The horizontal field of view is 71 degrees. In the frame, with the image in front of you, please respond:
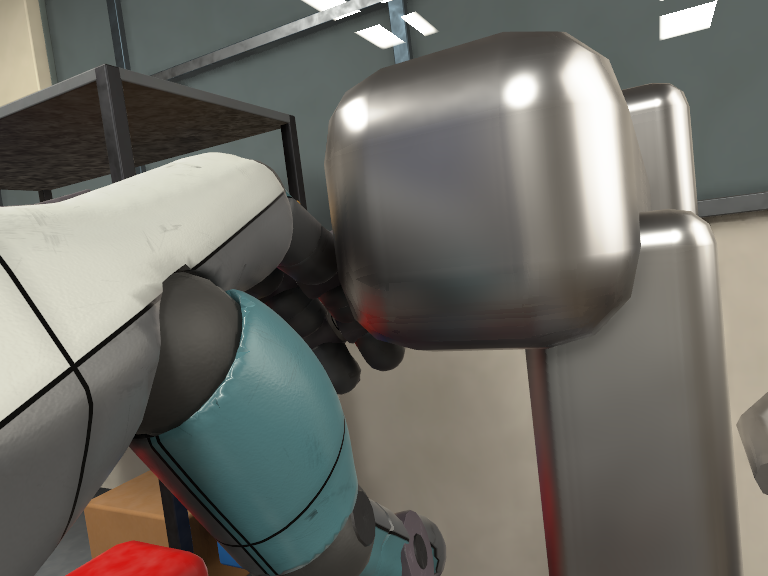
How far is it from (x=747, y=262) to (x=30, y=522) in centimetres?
179.7

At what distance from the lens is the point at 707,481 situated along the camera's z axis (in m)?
0.159

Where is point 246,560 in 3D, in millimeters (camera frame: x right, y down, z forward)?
(-28, 56, 110)

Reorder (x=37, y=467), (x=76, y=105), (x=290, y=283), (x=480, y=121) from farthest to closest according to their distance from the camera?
(x=76, y=105), (x=290, y=283), (x=480, y=121), (x=37, y=467)

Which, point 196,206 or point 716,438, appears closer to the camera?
point 196,206

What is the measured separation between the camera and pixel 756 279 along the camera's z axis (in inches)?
59.35

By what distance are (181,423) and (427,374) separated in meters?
1.940

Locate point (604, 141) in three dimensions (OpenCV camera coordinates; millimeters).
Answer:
(59, -39, 145)

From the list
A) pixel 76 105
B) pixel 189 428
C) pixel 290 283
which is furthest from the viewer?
pixel 76 105

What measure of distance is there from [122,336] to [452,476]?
206.5 centimetres

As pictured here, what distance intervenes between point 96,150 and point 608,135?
6.580 ft

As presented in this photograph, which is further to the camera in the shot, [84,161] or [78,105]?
[84,161]

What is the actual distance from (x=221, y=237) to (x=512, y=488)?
1.991 meters

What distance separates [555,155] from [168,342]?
0.106m

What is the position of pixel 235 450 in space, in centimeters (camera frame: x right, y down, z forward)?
(-2.6, 2.9, 9.5)

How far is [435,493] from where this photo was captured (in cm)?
204.4

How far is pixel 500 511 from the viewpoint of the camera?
193.4cm

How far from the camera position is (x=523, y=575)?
192.3 cm

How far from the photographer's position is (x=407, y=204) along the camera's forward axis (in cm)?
15.8

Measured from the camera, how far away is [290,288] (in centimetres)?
22.4

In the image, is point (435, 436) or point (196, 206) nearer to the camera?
point (196, 206)

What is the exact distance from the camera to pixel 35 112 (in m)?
1.359

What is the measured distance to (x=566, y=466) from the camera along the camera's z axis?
0.176 m
